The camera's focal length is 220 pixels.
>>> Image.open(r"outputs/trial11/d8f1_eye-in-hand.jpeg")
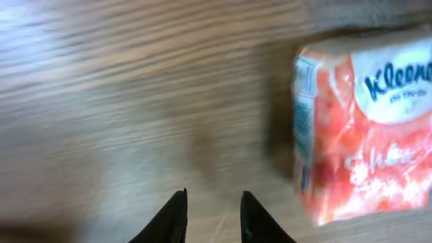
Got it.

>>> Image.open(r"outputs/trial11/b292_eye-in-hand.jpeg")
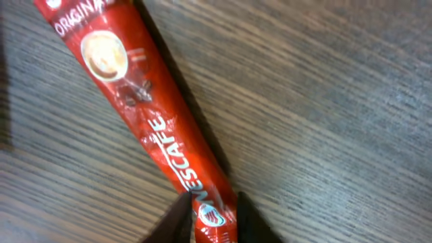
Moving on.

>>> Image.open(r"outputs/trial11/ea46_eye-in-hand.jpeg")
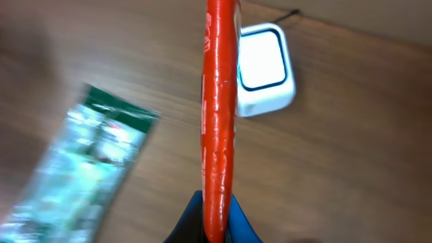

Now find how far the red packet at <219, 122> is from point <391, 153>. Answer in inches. 16.5 inches.
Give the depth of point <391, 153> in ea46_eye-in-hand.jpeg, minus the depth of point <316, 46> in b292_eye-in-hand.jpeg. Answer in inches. 11.4 inches.
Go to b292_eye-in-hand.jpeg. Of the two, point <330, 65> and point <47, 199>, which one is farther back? Point <47, 199>.
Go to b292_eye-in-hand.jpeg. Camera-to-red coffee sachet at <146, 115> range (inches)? 3.2 inches.
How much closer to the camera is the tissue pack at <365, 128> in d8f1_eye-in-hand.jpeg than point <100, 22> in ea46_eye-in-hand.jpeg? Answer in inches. 14.3 inches.
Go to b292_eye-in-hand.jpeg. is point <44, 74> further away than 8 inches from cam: No.
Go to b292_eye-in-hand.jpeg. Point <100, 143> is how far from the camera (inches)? 4.3 inches.
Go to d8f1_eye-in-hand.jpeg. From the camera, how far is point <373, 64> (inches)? 2.6 inches.
